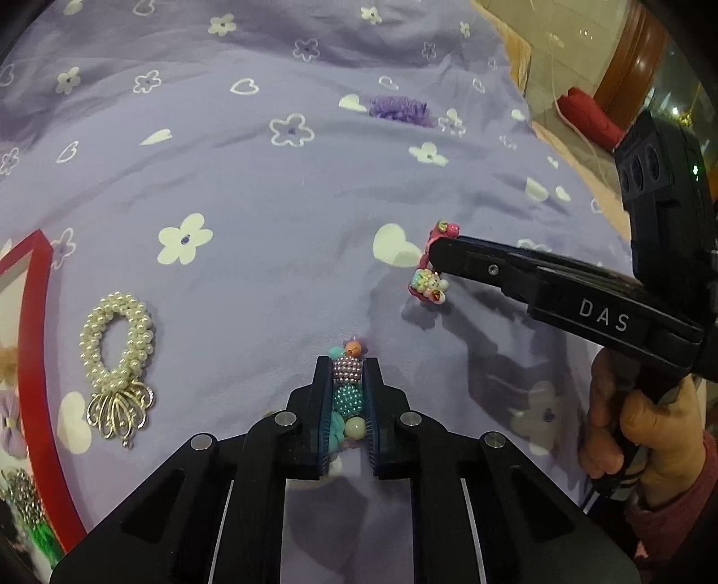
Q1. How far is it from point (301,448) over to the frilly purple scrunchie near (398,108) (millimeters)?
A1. 334

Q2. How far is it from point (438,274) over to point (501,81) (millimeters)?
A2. 682

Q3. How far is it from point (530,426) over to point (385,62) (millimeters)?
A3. 544

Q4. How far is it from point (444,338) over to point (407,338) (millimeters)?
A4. 24

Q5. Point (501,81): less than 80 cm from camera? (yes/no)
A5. yes

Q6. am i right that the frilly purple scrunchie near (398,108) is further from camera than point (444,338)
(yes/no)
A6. yes

